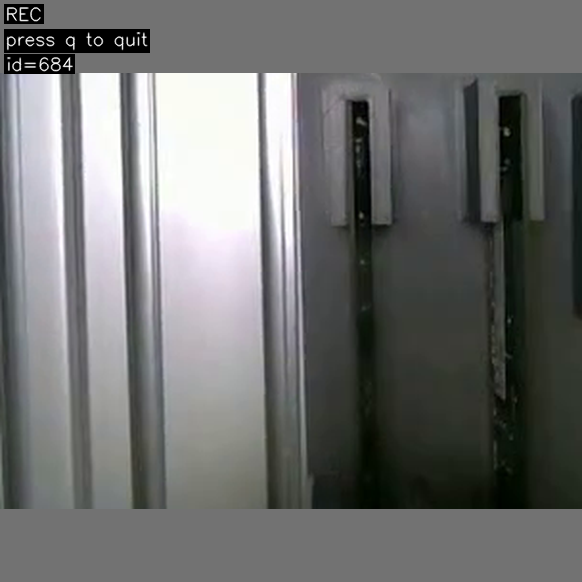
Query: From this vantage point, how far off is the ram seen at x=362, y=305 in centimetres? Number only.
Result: 19.8
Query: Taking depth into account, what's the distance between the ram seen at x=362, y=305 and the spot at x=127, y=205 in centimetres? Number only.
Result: 7.4
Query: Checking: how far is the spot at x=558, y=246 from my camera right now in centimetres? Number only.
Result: 19.9
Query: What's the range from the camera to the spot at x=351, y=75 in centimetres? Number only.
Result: 20.0
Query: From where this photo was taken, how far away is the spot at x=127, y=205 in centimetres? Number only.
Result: 21.7
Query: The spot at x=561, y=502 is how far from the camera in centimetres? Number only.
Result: 20.7
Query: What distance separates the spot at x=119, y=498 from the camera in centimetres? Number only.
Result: 22.5
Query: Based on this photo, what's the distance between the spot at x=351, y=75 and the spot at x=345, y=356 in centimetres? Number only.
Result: 7.7
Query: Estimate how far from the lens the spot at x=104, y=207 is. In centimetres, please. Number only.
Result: 21.6
